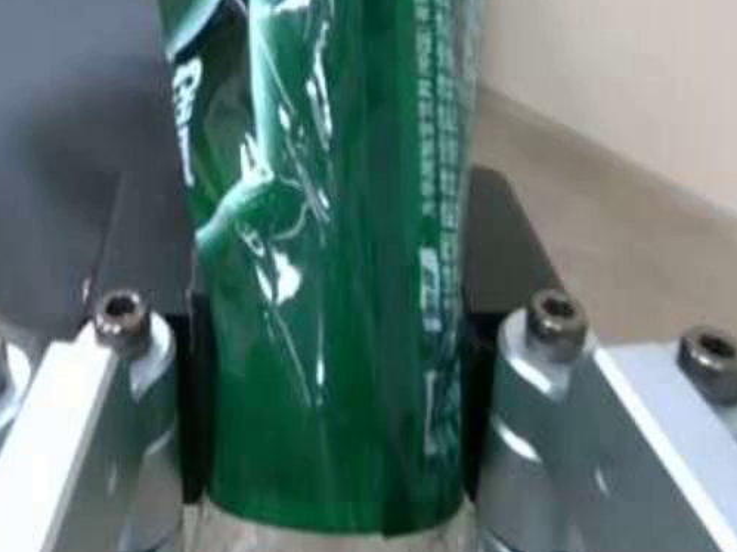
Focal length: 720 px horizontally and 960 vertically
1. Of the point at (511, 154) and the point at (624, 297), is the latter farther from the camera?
no
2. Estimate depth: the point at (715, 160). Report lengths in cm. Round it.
87 cm
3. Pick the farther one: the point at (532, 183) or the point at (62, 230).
the point at (532, 183)
